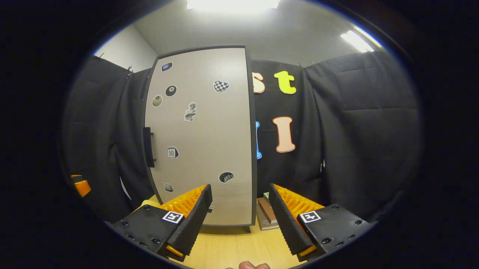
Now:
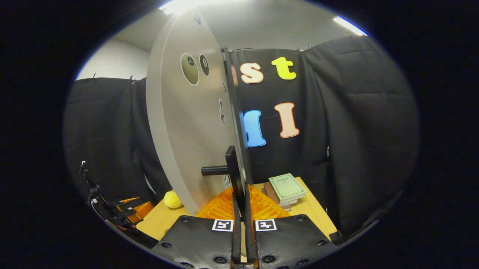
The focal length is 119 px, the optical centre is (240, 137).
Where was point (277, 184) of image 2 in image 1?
hidden
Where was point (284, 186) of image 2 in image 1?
hidden
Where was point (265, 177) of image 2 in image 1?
hidden
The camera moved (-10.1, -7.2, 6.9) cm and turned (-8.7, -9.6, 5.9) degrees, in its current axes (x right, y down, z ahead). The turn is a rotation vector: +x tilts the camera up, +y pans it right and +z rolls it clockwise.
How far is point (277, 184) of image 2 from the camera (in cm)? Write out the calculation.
In image 1: hidden, so can't triangulate
Depth ≈ 70.2 cm
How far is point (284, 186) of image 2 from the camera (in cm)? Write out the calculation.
In image 1: hidden, so can't triangulate
Depth ≈ 67.0 cm
